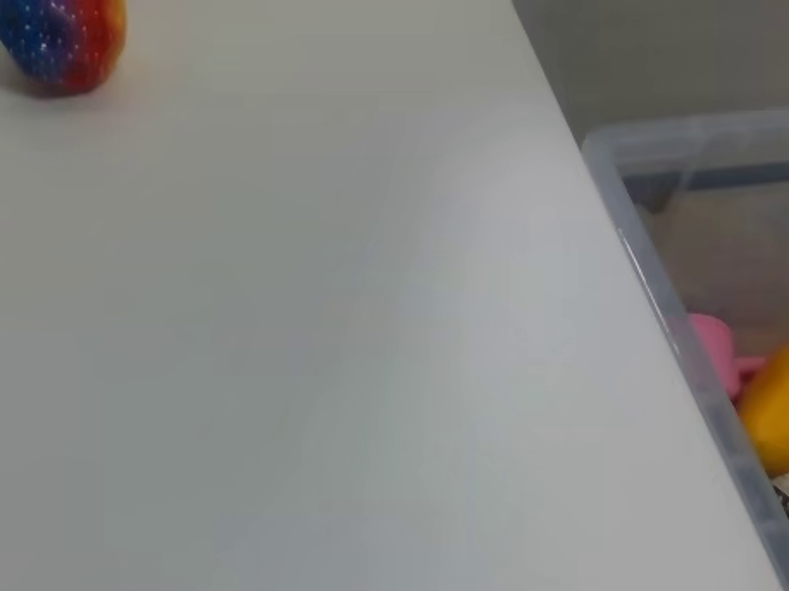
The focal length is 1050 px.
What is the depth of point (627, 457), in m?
0.451
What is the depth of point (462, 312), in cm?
49.5
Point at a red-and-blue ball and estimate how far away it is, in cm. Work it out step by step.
Position in the image: (61, 42)
Opposite edges: (6, 48), (123, 48)
Size in the image = 123 - 6 = 117 px
Actual size ≈ 5.7 cm
Distance from the camera = focal length * actual size / size in the image = 1050 * 5.7 / 117 = 51.2 cm
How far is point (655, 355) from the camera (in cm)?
48.5
